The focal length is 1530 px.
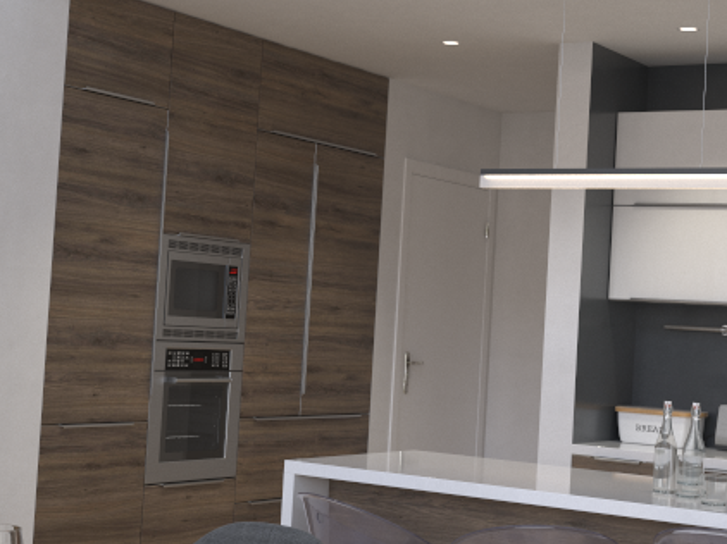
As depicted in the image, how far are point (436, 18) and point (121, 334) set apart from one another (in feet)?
5.72

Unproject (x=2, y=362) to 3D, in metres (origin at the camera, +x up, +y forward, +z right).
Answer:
(-0.32, 5.39, -1.28)

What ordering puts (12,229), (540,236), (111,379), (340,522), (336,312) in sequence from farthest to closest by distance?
(540,236) → (336,312) → (111,379) → (12,229) → (340,522)

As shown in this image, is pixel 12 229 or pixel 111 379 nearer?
pixel 12 229

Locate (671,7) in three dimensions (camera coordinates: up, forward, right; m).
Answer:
(0.96, 5.55, 1.12)

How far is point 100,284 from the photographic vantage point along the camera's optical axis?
5.81 m

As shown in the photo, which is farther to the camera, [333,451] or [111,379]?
[333,451]

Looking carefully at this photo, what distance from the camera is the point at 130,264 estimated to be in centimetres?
594

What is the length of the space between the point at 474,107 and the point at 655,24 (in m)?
2.44

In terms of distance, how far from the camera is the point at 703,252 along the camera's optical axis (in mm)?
6265

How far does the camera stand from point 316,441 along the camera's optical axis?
7.07 metres

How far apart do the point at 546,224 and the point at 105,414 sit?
3276 millimetres

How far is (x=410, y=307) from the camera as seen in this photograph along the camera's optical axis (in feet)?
25.4

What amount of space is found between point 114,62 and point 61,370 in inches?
47.0

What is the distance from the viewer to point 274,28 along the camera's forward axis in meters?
6.38

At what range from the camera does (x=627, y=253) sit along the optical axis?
644cm

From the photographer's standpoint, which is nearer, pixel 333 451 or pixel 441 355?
pixel 333 451

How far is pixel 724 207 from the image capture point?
623 cm

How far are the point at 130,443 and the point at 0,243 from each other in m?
1.05

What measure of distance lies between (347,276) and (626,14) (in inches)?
83.0

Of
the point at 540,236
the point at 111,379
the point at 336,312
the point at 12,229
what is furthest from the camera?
the point at 540,236

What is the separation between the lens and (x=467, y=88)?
7.71 m

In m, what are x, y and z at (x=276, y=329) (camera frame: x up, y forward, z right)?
(-0.26, 6.78, -0.39)
